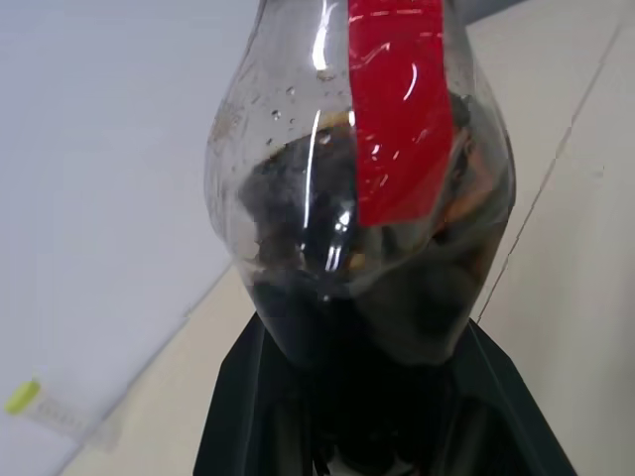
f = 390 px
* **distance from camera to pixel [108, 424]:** 46.1 centimetres
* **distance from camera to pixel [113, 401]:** 46.6 centimetres
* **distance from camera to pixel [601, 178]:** 28.5 centimetres
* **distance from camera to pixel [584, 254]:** 24.9 centimetres
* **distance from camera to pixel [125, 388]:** 47.4 centimetres
